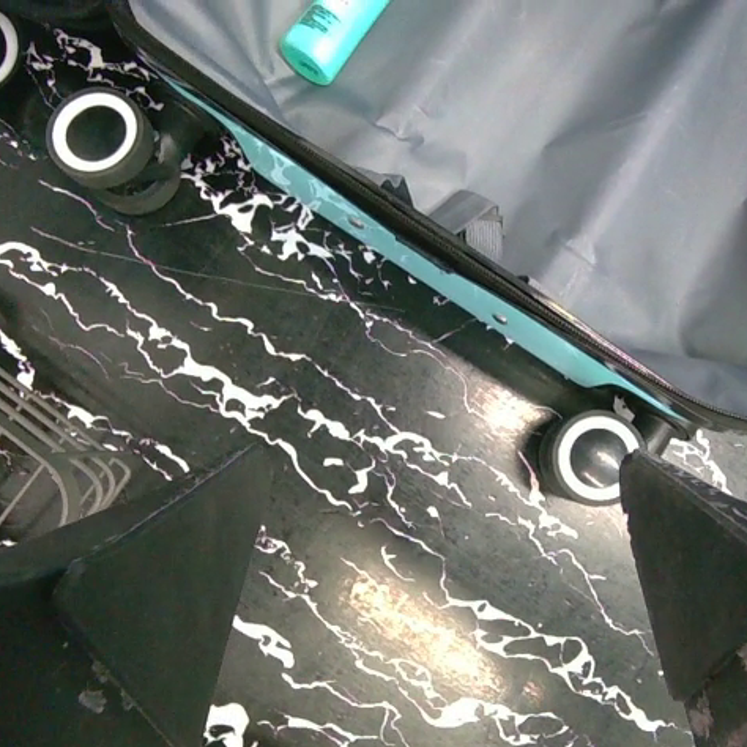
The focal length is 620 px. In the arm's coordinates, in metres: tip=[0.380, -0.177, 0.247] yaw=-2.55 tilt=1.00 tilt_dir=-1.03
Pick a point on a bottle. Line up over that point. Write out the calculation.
Bottle: at (317, 46)
Going straight down, the gripper lands at: (412, 464)
Gap right in the image ≈ -0.062 m
Gap up in the image ≈ 0.244 m
Image right, in the arm's axes = (cos(yaw), sin(yaw)) = (cos(-2.55), sin(-2.55)) = (-0.830, -0.558)
Image up, in the arm's axes = (-sin(yaw), cos(yaw)) = (0.558, -0.830)
Move = gap right × image right + gap up × image up = -0.062 × (-0.830, -0.558) + 0.244 × (0.558, -0.830) = (0.188, -0.168) m
Goal = tip + move = (0.380, -0.177) + (0.188, -0.168) = (0.568, -0.345) m
Length of the move = √(0.188² + (-0.168)²) = 0.252 m
Lined up to begin with (within 0.02 m)? 0.252 ≥ 0.02, so no
